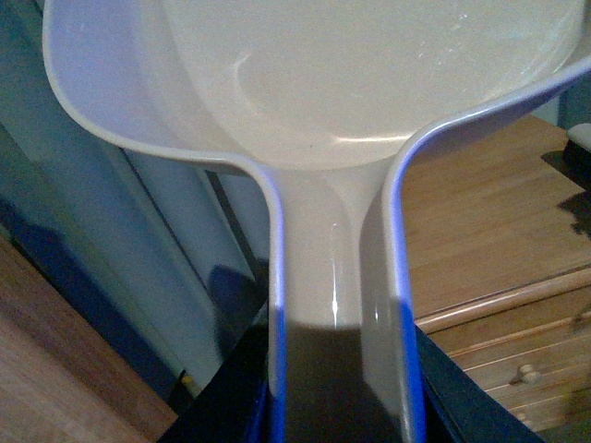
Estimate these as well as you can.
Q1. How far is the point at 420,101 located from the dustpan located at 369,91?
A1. 0.022 metres

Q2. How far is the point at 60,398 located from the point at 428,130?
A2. 0.410 metres

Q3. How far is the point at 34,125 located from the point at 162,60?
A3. 0.540 metres

